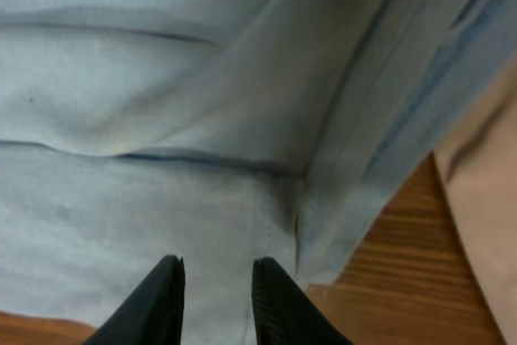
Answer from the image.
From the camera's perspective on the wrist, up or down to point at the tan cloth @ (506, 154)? Up
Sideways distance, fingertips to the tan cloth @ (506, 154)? Right 3.2 inches
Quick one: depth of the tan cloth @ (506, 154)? 4.0 inches
